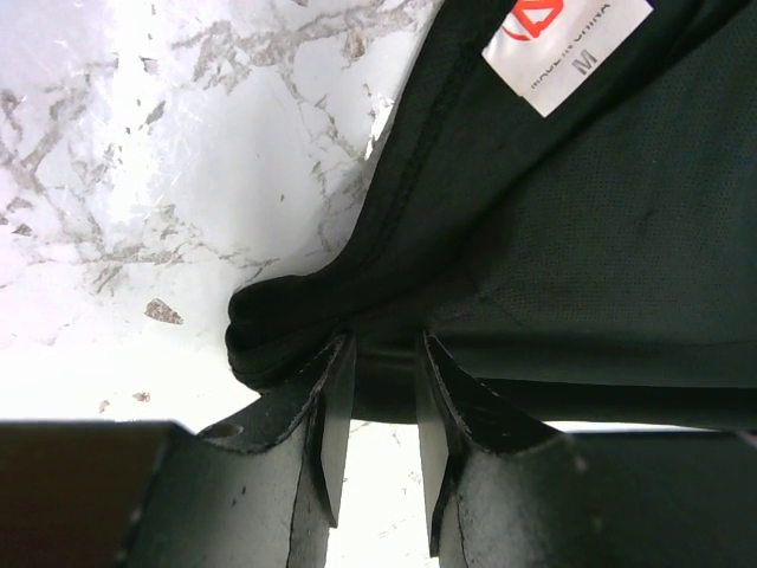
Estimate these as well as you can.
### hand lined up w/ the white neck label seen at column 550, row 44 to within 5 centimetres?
no

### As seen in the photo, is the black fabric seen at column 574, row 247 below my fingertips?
No.

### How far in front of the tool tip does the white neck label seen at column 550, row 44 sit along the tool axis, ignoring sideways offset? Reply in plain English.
About 3.4 centimetres, forward only.

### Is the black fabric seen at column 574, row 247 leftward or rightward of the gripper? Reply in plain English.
I'd say right.

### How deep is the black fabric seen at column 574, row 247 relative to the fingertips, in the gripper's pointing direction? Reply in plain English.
It's 1.8 centimetres.

